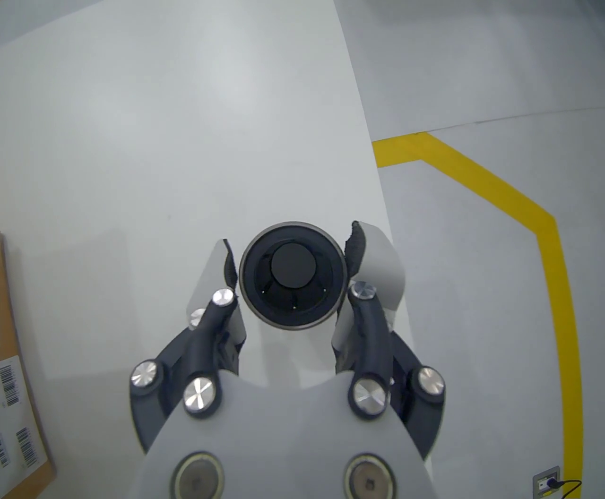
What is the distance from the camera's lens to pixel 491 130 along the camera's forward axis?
76.5 centimetres

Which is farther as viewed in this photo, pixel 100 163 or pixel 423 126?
pixel 423 126

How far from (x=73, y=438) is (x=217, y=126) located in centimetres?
29.1

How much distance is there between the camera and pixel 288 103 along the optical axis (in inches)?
6.93

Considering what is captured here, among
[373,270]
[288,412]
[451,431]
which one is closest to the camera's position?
[288,412]

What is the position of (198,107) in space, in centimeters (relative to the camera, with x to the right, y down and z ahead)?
(-7.7, -10.7, 17.9)

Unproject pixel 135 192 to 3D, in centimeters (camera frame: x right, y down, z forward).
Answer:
(-12.6, -3.8, 17.7)

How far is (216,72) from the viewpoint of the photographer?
180 mm

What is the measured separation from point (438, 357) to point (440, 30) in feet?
4.05

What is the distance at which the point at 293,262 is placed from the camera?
10.2cm

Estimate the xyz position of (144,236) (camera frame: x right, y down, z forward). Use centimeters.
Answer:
(-11.7, -0.3, 17.6)

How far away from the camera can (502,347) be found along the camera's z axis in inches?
27.91

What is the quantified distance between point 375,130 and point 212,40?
736mm

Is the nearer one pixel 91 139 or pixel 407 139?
pixel 91 139

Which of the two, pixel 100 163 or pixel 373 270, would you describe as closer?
pixel 373 270

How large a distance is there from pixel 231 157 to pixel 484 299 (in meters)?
0.93

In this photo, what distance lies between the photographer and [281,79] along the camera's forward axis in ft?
0.58

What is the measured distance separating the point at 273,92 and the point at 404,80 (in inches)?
34.99

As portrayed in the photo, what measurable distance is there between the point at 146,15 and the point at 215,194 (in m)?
0.18

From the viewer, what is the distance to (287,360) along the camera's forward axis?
0.17 metres

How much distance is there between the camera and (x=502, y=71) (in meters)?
0.78

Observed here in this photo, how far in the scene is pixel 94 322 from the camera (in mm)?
174

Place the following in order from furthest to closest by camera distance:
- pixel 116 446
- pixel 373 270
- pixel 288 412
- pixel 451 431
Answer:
1. pixel 451 431
2. pixel 116 446
3. pixel 373 270
4. pixel 288 412
